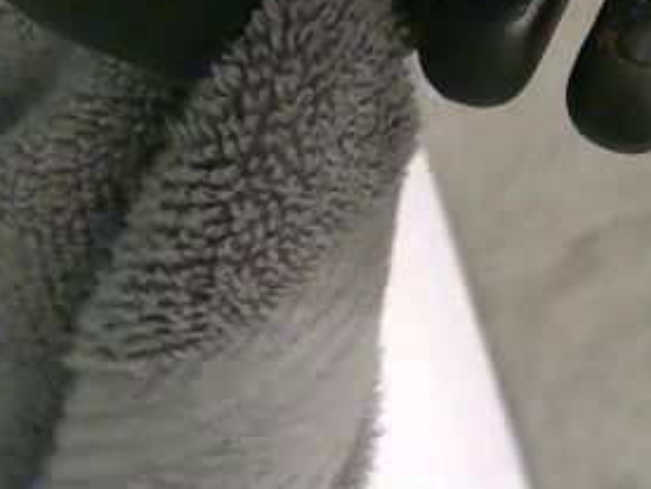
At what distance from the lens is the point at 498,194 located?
832 millimetres

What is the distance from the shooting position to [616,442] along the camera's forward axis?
0.751 metres

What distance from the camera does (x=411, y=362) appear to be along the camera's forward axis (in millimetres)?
691

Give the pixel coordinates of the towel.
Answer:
(213, 277)

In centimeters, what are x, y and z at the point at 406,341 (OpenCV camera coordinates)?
(6.0, 7.0, 69.8)

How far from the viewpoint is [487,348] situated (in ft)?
2.685

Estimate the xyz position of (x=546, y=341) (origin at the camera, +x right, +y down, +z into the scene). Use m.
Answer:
(0.185, 0.080, 0.793)

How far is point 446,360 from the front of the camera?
0.741 m

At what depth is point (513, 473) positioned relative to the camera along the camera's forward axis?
76.8 cm

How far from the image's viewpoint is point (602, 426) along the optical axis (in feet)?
2.489

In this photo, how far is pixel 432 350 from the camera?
2.382ft
